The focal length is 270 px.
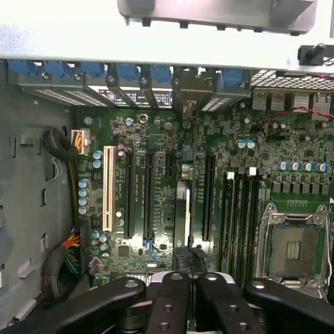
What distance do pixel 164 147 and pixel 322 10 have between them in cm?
22.4

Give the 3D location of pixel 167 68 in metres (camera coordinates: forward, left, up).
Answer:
(0.159, 0.000, 0.057)

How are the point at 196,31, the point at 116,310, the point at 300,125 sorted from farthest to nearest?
the point at 300,125 → the point at 196,31 → the point at 116,310

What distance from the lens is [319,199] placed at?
0.284 m

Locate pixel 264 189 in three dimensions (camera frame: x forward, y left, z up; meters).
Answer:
(0.284, -0.102, -0.024)

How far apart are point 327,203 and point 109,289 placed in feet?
0.882

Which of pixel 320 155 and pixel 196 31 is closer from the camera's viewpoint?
pixel 196 31

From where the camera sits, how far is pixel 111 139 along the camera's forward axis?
0.926 ft

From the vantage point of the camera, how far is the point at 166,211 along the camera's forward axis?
0.944ft

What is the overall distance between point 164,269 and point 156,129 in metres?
0.148

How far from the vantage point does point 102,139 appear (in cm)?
28.2

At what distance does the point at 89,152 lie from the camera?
283mm

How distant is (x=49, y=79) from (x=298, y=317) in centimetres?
17.6

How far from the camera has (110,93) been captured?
195 mm

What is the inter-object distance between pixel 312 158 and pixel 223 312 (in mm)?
248

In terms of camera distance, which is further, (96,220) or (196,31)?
(96,220)

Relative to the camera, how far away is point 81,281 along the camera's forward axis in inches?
10.28

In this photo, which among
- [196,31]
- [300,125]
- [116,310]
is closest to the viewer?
[116,310]

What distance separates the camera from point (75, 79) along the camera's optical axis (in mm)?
170

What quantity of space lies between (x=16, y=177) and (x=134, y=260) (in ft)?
0.508

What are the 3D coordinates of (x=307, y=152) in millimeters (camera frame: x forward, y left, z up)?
(278, -145, 15)

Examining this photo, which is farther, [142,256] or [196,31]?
[142,256]

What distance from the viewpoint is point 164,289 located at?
0.096 metres
